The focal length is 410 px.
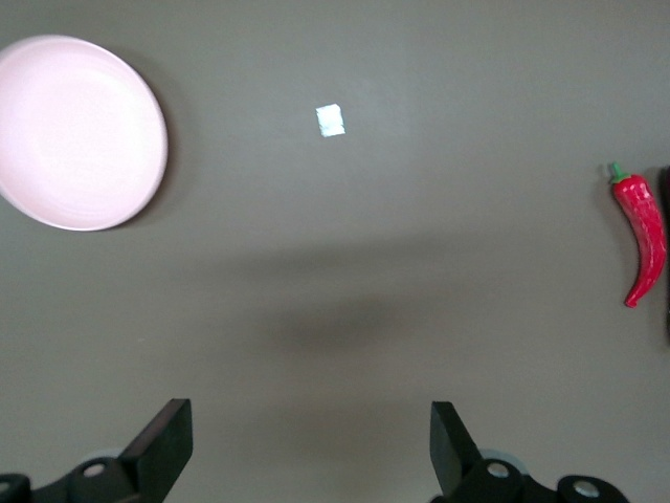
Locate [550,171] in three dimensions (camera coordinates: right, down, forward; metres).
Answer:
(0.243, -0.097, 0.463)

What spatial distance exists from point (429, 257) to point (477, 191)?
0.307 feet

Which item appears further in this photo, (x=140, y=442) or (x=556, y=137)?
(x=556, y=137)

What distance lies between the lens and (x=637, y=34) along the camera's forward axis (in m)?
0.43

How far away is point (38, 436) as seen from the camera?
524mm

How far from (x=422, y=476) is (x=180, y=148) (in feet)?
1.68

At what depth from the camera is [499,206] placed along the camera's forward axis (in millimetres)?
470

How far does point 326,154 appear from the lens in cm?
45.9

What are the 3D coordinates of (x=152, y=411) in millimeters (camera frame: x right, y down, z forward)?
(-239, 199, 518)

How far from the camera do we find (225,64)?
1.448 ft

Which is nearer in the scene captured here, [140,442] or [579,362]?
[140,442]

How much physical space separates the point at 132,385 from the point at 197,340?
106 millimetres

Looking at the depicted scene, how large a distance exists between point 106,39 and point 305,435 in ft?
1.70

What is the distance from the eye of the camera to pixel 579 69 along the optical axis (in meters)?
0.44

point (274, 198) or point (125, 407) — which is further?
point (125, 407)

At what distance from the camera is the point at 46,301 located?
0.49m

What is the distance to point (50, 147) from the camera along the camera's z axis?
449 mm

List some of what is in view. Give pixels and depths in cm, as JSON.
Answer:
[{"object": "red chili", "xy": [643, 236], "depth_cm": 45.8}, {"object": "pale pink plate", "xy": [79, 131], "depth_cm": 44.6}]
